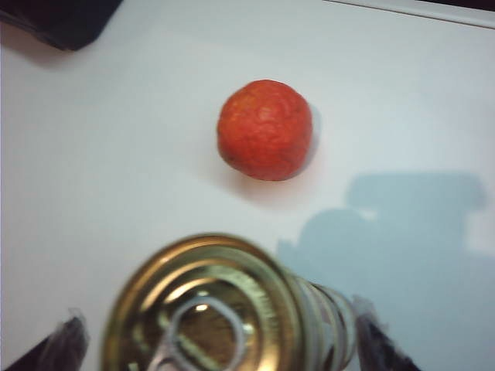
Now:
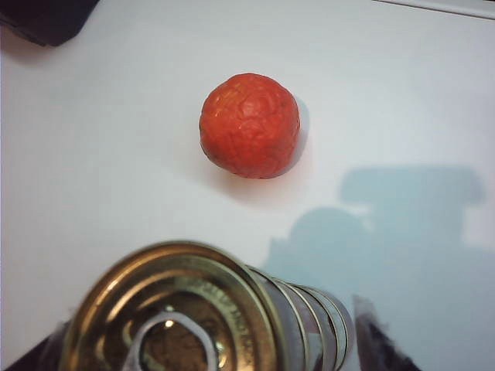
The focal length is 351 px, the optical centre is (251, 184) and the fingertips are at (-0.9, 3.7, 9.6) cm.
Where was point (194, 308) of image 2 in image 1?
[225, 293]
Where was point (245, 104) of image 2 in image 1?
[262, 109]
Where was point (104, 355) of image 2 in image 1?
[142, 335]
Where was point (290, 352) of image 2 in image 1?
[313, 333]
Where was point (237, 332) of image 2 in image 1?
[264, 315]
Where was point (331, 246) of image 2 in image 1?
[339, 247]
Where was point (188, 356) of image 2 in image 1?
[219, 336]
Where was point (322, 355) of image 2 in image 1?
[333, 344]
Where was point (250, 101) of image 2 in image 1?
[267, 106]
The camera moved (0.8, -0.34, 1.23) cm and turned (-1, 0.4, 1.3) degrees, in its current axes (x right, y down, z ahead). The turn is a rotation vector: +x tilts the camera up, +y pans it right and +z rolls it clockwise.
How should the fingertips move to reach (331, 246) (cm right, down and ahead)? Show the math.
In image 1: (339, 247)
Lens distortion: small
With the camera's turn undone = (339, 247) rotated by (1, -0.4, -1.3) degrees = (337, 239)
Shift in y = 239 - 246 = -7 px, too small to triangulate
Estimated depth ≈ 24.7 cm
Right of the camera = (x - centre x) · depth / focal length = (331 - 251) · 24.7 / 351 = 5.6 cm
Down from the camera = (y - centre y) · depth / focal length = (246 - 184) · 24.7 / 351 = 4.4 cm
From the fingertips = (right, down, depth) - fingertips = (5.6, 4.4, 24.7) - (-0.9, 3.7, 9.6) = (6.5, 0.7, 15.1) cm
Between the fingers? no
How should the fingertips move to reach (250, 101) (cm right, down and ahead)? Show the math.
In image 1: (267, 106)
Lens distortion: small, but the shift is too small to rely on once the turn is undone
Estimated depth ≈ 22.6 cm
Right of the camera = (x - centre x) · depth / focal length = (250 - 251) · 22.6 / 351 = -0.1 cm
Down from the camera = (y - centre y) · depth / focal length = (101 - 184) · 22.6 / 351 = -5.3 cm
From the fingertips = (right, down, depth) - fingertips = (-0.1, -5.3, 22.6) - (-0.9, 3.7, 9.6) = (0.8, -9.0, 13.0) cm
Between the fingers? no
